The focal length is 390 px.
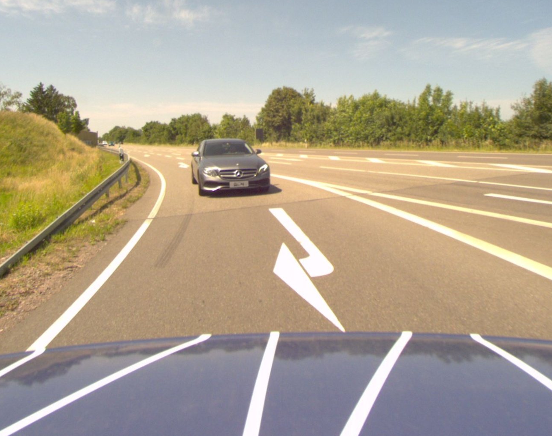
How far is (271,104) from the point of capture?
58653mm

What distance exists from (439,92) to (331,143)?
13931 mm

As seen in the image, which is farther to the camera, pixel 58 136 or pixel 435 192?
pixel 58 136

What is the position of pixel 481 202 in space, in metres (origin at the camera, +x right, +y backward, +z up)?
(4.49, -8.65, 0.37)

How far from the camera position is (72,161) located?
4241 cm

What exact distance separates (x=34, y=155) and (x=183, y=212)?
1482 inches

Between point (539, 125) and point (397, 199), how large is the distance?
70.6 feet

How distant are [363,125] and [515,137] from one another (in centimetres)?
1616

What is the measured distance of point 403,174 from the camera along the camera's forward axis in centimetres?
1449

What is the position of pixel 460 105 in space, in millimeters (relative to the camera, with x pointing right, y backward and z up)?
(15512, -31591, 9373)

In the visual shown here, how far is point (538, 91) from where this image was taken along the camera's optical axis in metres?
24.0

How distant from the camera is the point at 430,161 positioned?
65.4 feet

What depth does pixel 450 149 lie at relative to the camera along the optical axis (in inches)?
1160

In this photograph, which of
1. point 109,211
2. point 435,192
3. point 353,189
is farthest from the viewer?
point 353,189

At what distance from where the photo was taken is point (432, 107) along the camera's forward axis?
112 feet

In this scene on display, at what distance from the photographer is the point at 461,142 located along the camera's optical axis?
3047 centimetres

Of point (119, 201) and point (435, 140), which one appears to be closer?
point (119, 201)

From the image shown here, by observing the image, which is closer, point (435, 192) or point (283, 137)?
point (435, 192)

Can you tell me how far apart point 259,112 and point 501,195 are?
2315 inches

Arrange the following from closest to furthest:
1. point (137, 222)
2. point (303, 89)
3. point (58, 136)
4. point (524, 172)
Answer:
point (137, 222)
point (524, 172)
point (58, 136)
point (303, 89)

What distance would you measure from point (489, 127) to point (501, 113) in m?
1.47

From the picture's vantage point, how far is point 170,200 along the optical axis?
10422 millimetres

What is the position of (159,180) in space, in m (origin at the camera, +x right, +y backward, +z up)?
(-4.72, -15.77, 1.53)
